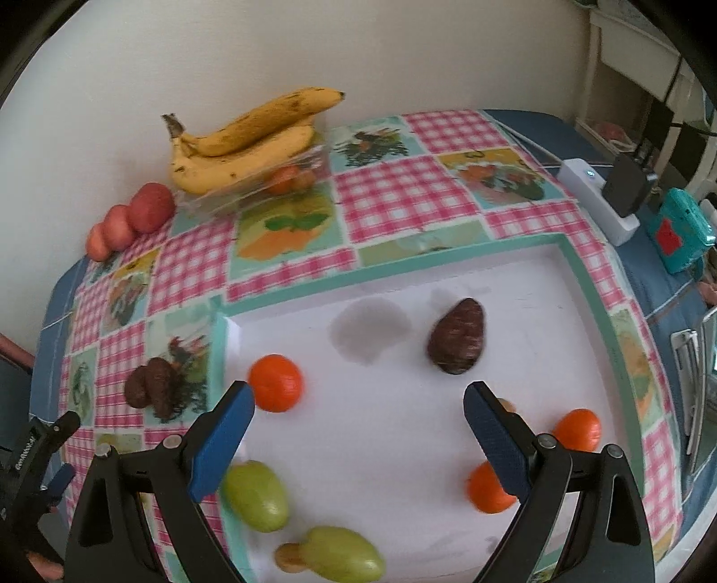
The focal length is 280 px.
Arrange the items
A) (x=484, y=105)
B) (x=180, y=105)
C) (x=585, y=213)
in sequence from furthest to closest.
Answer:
(x=484, y=105)
(x=180, y=105)
(x=585, y=213)

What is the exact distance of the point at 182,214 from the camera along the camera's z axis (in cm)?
33.7

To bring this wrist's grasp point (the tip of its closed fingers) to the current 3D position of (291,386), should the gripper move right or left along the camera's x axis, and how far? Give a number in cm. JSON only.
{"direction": "left", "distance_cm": 4.3}

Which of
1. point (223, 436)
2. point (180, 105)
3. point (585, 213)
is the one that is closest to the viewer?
point (223, 436)

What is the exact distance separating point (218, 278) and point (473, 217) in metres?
0.250

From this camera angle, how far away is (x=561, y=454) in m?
0.056

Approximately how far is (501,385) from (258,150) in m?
0.305

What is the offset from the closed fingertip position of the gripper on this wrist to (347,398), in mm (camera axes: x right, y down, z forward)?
(-8, 25, 53)

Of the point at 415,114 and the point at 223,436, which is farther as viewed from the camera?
the point at 415,114

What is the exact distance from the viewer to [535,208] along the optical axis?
0.716 feet

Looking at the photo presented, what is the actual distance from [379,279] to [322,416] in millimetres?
106

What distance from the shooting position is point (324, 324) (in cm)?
20.9

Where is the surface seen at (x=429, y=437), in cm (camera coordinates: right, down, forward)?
(4.7, 8.4, 16.1)

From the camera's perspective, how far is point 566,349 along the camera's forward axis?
0.165 metres

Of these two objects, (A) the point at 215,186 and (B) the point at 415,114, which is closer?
(A) the point at 215,186

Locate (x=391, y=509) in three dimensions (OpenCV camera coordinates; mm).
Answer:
(22, 131, 143)

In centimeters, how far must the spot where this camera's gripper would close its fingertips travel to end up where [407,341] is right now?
7.3

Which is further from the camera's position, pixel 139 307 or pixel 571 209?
pixel 139 307

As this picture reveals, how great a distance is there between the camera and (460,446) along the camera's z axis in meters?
0.154

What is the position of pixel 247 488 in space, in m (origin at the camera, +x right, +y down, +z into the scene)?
(-0.067, 0.109, 0.131)

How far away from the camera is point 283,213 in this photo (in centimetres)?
27.6

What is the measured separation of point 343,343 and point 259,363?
0.063 m

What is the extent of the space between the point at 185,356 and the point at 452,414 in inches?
9.29

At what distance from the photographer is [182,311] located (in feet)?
0.797

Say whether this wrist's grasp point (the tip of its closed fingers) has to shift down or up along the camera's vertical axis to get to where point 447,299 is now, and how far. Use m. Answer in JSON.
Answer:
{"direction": "up", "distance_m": 0.043}

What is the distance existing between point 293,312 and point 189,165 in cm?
21.0

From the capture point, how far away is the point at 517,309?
186 millimetres
